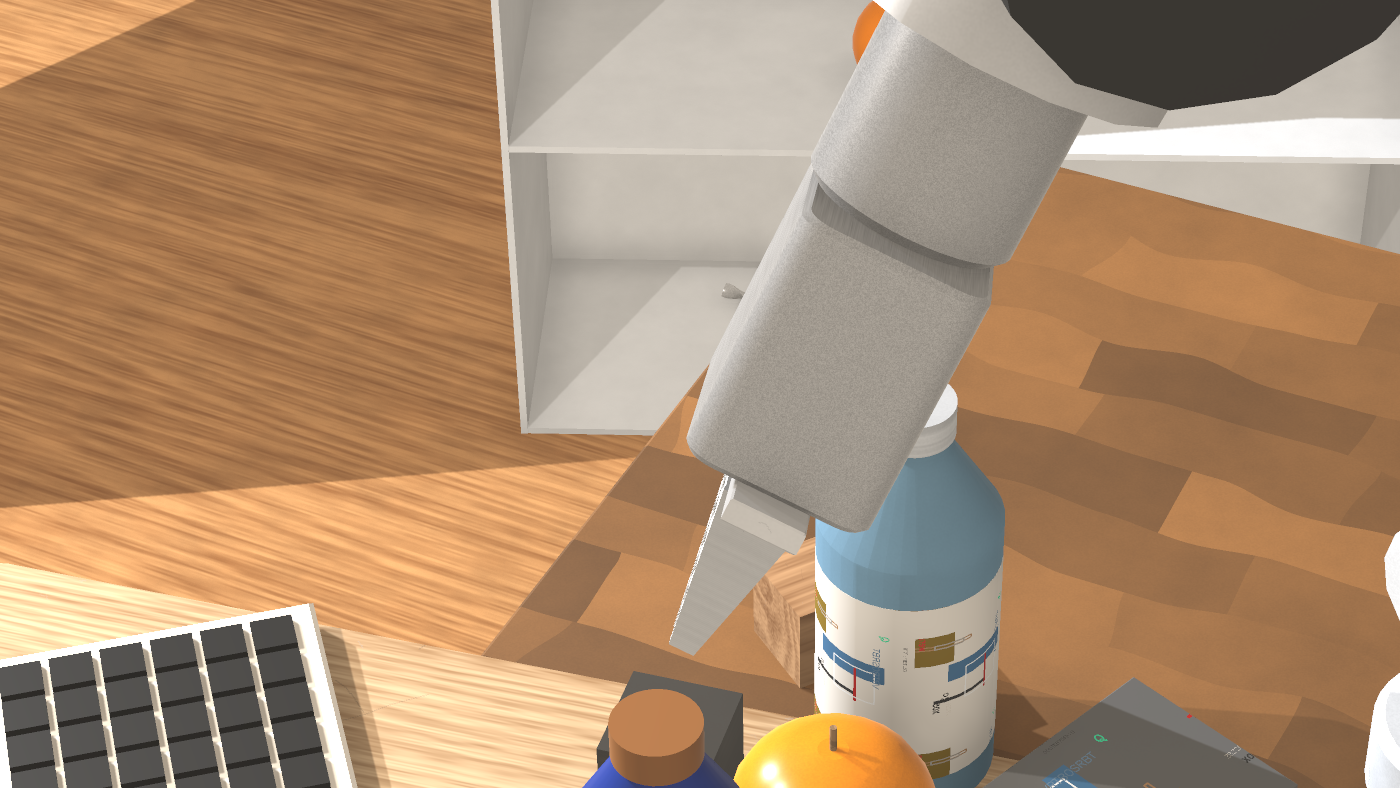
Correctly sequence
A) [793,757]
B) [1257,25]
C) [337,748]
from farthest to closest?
[337,748] → [793,757] → [1257,25]

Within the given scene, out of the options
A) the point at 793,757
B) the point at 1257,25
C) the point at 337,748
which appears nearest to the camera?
the point at 1257,25

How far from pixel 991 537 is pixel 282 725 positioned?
0.274 metres

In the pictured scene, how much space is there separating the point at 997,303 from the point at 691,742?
448mm

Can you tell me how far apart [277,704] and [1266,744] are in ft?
1.196

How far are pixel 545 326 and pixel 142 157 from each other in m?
0.456

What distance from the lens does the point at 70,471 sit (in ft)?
8.564

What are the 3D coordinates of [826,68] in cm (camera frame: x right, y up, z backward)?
(9.8, 25.1, -253.5)

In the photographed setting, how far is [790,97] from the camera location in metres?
2.504

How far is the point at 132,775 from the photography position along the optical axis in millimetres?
1184

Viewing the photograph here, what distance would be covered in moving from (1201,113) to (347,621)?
0.747m

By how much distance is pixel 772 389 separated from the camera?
73.8 cm

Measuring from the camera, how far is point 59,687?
1.222 meters

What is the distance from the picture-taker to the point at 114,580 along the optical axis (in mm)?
2509

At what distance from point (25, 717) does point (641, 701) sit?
289mm

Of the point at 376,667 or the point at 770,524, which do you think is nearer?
the point at 770,524

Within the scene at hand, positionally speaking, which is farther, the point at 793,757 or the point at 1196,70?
the point at 793,757

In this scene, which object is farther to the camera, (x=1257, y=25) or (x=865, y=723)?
(x=865, y=723)

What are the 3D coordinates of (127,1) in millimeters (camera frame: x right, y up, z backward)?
(-549, 377, -3155)

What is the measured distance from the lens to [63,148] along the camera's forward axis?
2.963 m

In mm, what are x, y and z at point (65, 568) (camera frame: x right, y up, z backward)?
(-486, -134, -2520)

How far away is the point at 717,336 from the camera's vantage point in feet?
8.925

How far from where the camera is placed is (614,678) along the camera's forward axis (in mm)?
1245
